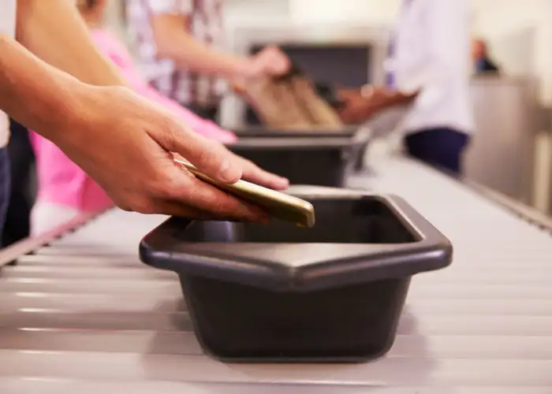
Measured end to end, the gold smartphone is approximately 128 millimetres.
